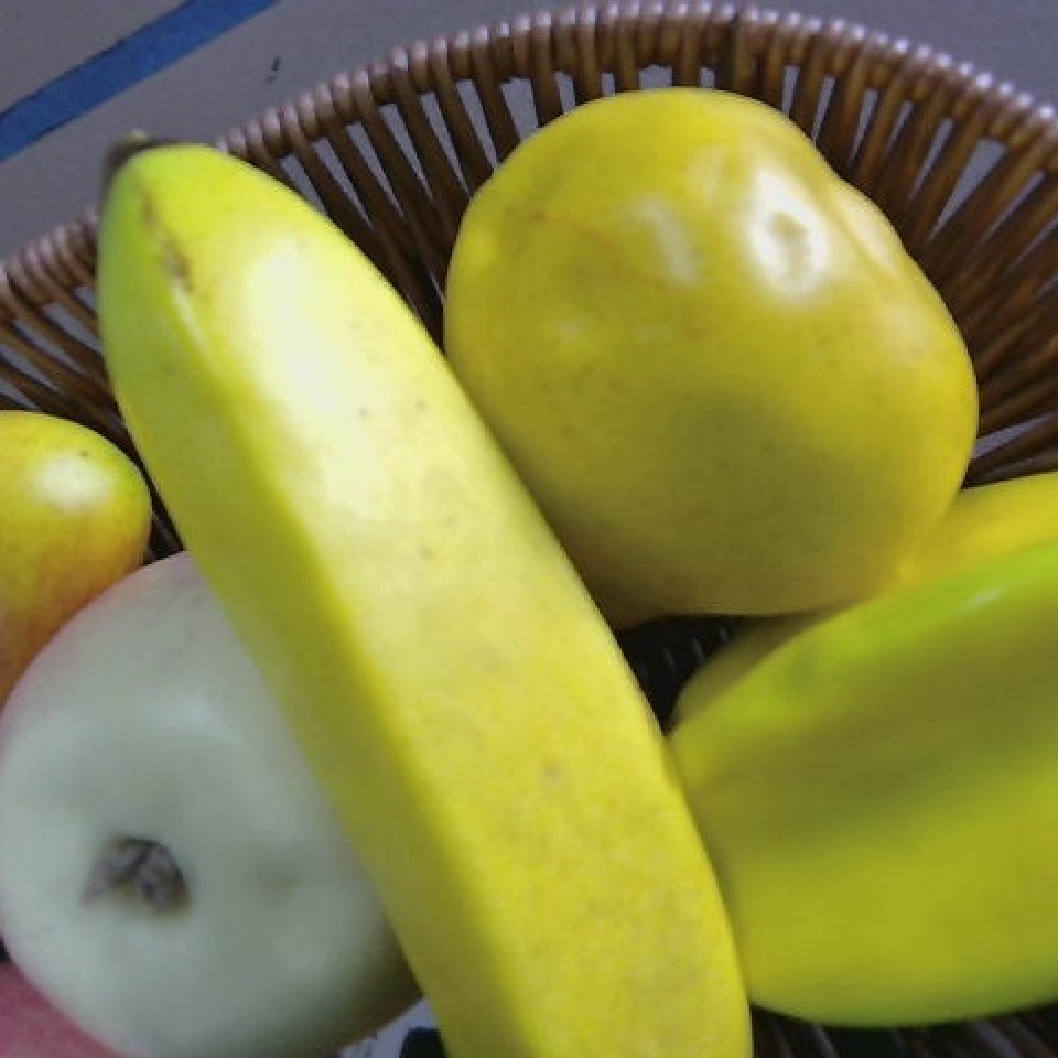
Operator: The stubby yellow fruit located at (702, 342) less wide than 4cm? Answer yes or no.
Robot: no
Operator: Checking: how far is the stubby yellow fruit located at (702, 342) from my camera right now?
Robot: around 4.5in
